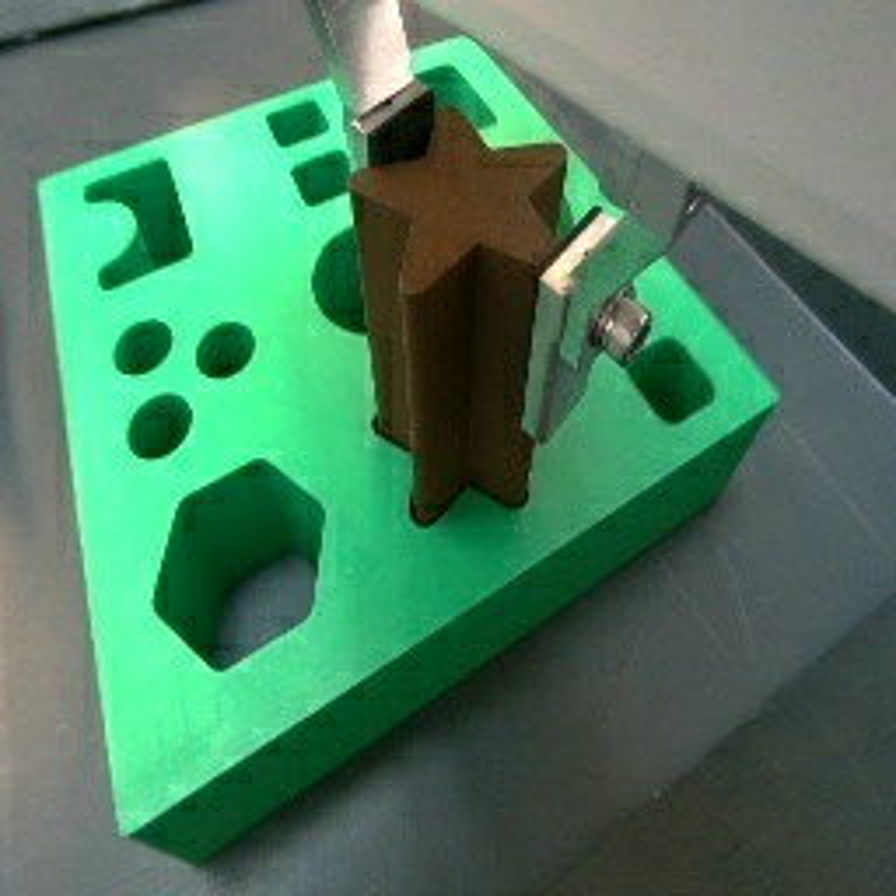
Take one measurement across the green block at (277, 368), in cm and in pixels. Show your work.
True size ≈ 23.9 cm
Edge pixels: (124, 151), (483, 660)
Apparent size = √((483 − 124)² + (660 − 151)²) = 623 px
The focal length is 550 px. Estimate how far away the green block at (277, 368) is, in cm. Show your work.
Depth = focal length × true size ÷ apparent size = 550 × 23.9 ÷ 623 = 21.1 cm
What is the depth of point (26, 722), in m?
0.192
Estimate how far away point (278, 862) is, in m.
0.173
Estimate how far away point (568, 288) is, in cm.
11.2
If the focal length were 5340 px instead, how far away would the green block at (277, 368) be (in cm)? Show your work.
Depth = focal length × true size ÷ apparent size = 5340 × 23.9 ÷ 623 = 204.9 cm
